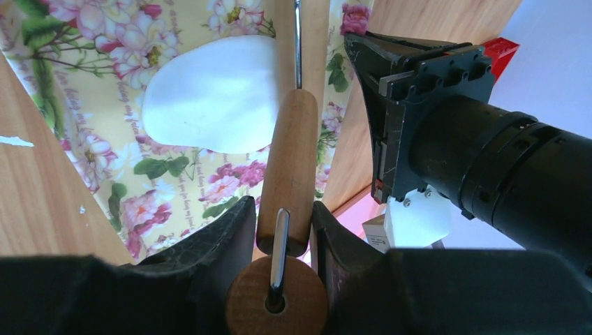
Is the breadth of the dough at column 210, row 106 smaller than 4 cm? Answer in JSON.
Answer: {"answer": false}
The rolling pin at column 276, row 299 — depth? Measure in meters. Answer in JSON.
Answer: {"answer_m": 0.088}
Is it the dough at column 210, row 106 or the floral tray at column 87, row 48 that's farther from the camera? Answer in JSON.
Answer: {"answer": "dough"}
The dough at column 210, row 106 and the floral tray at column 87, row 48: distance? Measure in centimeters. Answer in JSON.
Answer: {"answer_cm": 7.5}
